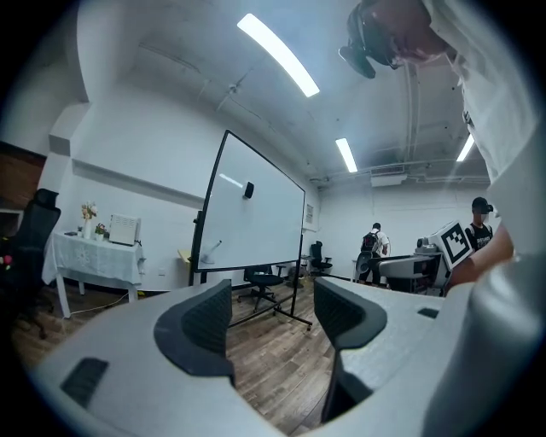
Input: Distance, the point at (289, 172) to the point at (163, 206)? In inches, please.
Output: 112
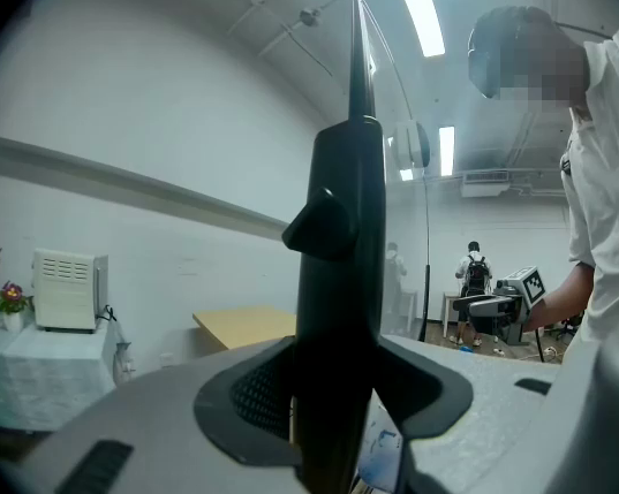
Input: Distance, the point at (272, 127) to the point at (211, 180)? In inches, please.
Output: 33
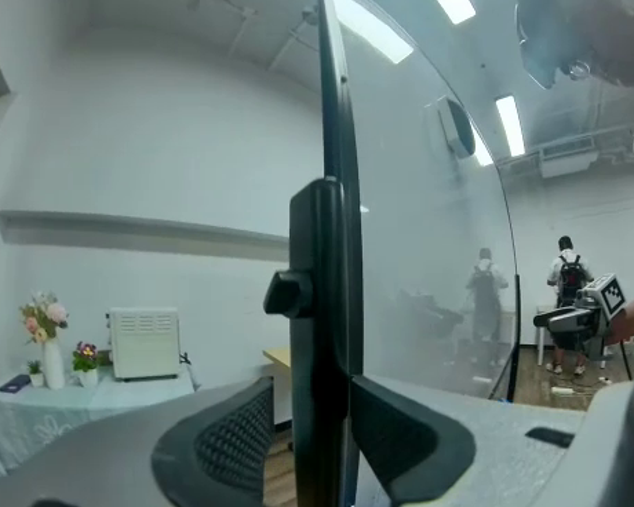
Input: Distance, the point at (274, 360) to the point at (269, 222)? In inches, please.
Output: 36
